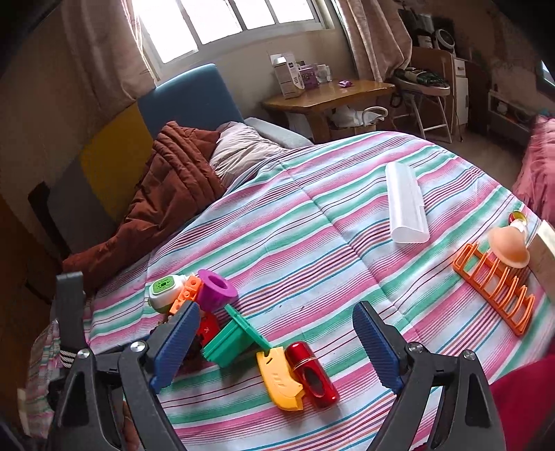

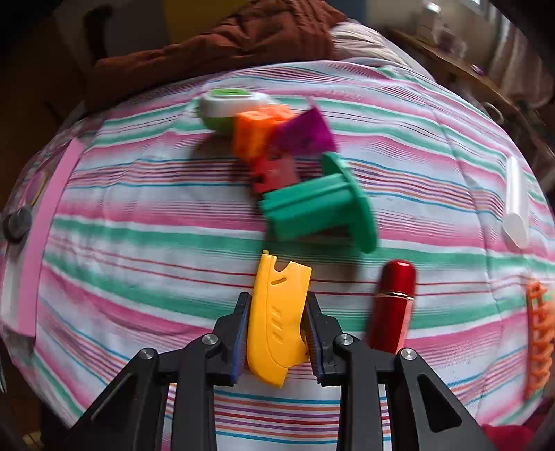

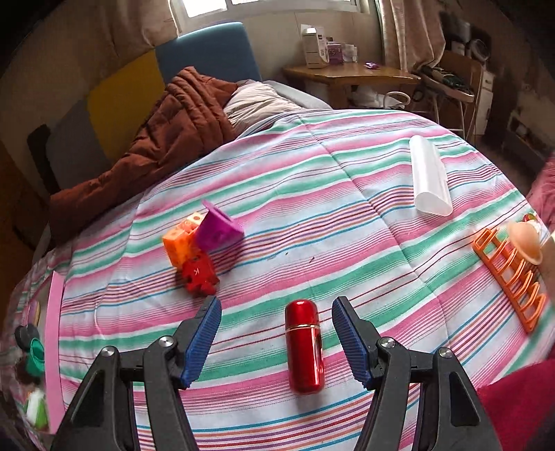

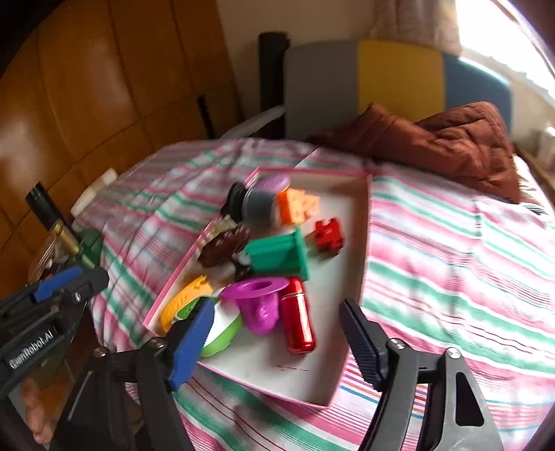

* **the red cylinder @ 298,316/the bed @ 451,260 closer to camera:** the red cylinder
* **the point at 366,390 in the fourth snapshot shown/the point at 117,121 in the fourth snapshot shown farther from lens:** the point at 117,121 in the fourth snapshot shown
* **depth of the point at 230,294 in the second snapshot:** 0.131m
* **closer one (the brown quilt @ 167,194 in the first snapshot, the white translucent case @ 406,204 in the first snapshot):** the white translucent case
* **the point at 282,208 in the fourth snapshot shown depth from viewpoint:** 0.243m
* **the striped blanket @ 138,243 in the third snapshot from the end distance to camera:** 0.148m
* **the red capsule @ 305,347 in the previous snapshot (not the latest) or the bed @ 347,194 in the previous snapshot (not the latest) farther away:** the bed
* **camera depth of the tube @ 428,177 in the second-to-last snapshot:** 0.202m
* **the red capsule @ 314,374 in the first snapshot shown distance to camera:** 0.157m
